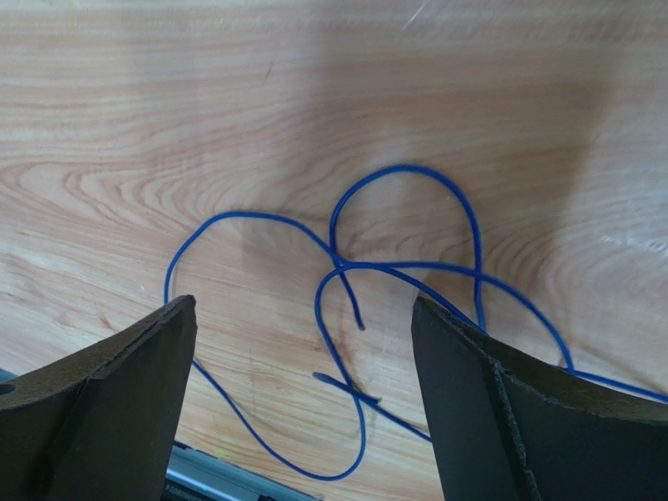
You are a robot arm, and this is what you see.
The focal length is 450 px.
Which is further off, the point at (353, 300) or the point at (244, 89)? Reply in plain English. Comparing the point at (244, 89) and the point at (353, 300), the more distant object is the point at (353, 300).
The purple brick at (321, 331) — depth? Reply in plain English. The camera can't see the purple brick from here.
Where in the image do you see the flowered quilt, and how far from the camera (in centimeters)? This photo doesn't show any flowered quilt.
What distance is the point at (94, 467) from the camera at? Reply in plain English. Looking through the camera, the point at (94, 467) is about 7.6 cm away.
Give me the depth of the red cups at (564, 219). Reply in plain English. I don't see any red cups in this image.
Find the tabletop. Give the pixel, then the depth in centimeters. (65, 125), 16.9 cm
